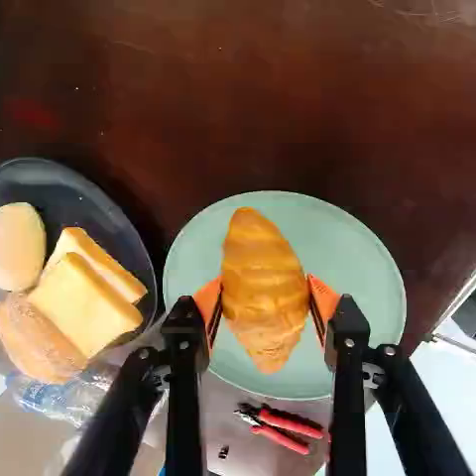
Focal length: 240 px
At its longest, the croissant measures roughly 121 millimeters.
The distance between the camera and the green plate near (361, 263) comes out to 220 millimeters.
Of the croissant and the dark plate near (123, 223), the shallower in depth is the croissant.
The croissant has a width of 61 millimeters.
